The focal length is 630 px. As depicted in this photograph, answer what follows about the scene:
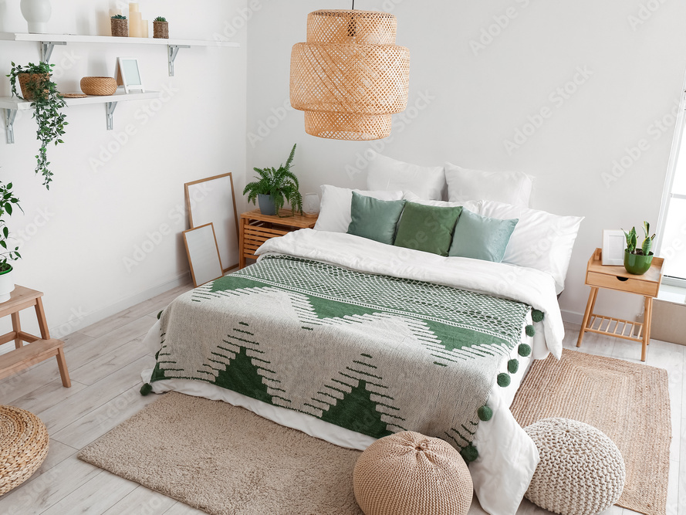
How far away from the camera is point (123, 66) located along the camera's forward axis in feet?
12.3

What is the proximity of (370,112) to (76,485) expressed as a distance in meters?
1.88

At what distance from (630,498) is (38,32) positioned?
136 inches

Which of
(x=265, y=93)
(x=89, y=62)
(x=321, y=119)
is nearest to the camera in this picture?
(x=321, y=119)

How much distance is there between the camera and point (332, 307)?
311 centimetres

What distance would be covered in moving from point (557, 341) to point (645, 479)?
79 cm

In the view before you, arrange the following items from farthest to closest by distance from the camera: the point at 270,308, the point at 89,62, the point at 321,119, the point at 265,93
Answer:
the point at 265,93 > the point at 89,62 > the point at 270,308 > the point at 321,119

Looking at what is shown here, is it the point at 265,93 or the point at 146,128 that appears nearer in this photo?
the point at 146,128

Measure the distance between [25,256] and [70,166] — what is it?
0.58 m

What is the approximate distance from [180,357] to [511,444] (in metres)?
1.63

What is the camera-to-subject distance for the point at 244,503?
246 centimetres

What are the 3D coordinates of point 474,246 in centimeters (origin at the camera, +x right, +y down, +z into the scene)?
(78, -6, 378)

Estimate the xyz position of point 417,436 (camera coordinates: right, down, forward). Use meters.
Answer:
(0.29, 0.71, 2.49)

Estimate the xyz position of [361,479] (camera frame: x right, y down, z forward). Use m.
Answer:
(0.07, 0.84, 2.41)

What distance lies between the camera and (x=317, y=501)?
8.20ft

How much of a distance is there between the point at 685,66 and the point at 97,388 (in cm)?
383

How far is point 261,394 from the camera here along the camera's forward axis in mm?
2986

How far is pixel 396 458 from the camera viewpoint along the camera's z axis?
7.75ft

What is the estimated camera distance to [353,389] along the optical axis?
277 cm

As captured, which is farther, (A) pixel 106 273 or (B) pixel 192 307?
(A) pixel 106 273

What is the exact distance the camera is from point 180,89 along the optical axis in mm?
4348

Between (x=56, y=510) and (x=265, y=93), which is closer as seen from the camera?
(x=56, y=510)

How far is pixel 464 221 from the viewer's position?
12.7ft
